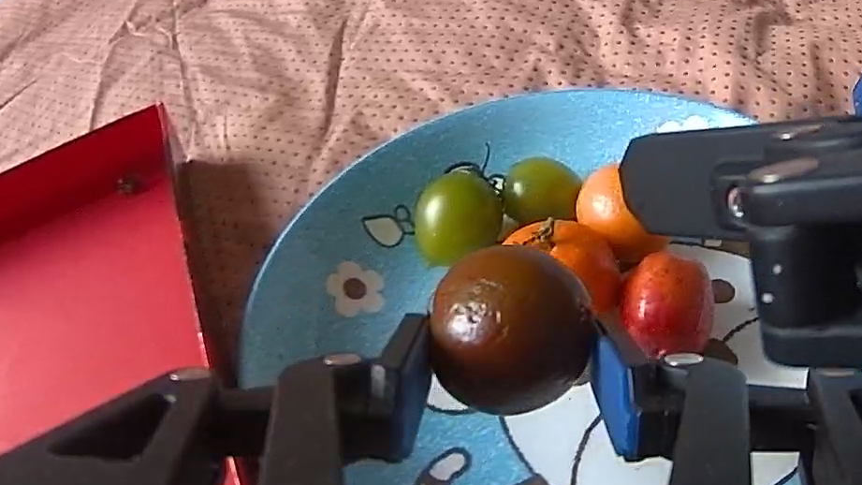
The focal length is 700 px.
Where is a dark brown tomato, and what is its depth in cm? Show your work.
Position in the image: (509, 328)
Edge pixels: (512, 246), (512, 414)
Span in the image = 414 − 246 = 168 px
Real span ≈ 3.6 cm
Depth = focal length × real span / span in the image = 700 × 3.6 / 168 = 15.0 cm
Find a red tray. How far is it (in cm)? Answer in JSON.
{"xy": [25, 381], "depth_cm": 21.4}
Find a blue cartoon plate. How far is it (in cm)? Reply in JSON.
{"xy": [306, 259], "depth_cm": 23.4}
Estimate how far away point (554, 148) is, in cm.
27.9
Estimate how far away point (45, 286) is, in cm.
25.2
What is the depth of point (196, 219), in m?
0.278
